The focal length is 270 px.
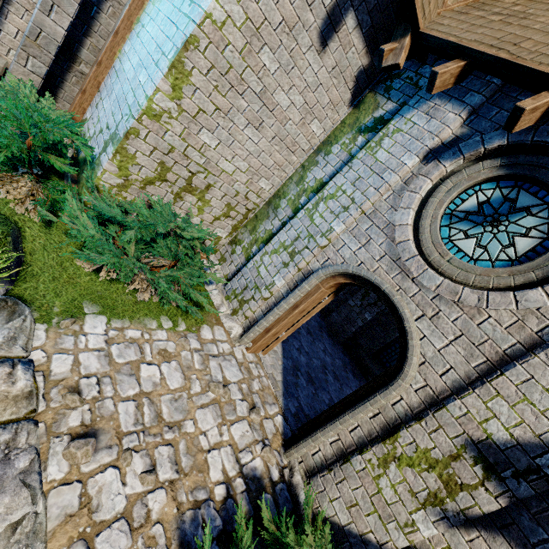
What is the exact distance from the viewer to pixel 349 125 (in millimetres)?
5457

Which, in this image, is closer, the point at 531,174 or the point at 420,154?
the point at 531,174

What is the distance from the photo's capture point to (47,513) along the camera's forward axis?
96.4 inches

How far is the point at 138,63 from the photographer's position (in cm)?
459

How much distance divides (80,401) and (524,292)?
5.24 metres

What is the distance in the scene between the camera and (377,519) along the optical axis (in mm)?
3451

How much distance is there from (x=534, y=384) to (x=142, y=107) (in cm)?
605

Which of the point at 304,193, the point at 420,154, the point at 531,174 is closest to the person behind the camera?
the point at 531,174

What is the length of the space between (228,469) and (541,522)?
3.46 m

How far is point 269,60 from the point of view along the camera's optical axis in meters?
4.28

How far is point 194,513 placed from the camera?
3098 mm

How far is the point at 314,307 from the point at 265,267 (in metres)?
1.36

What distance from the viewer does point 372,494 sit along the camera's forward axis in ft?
11.6

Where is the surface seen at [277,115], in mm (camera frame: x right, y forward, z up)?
(54, 4977, 2885)

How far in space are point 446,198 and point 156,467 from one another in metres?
5.27

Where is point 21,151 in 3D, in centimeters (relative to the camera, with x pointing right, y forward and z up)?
(-351, 380, 171)

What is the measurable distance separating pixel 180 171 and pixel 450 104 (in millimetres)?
4514

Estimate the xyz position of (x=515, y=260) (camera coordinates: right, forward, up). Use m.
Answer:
(3.13, 3.56, 0.18)

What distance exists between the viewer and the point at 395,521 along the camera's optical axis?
10.9 feet

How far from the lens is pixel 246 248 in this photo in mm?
6316

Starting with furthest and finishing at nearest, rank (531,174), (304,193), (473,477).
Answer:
1. (304,193)
2. (531,174)
3. (473,477)

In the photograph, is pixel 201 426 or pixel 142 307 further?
pixel 142 307
